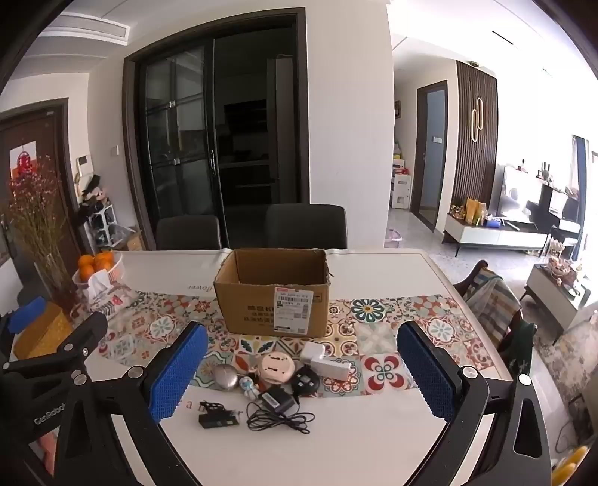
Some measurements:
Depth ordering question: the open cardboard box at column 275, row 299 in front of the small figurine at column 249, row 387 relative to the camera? No
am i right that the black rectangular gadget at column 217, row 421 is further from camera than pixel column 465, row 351 No
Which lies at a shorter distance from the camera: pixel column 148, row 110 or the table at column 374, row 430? The table at column 374, row 430 sits closer.
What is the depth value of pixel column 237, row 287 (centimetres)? About 44.1 cm from the camera.
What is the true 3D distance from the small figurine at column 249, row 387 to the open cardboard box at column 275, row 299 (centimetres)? 18.3 cm
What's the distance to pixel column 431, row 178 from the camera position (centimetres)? Approximately 322.7 cm.
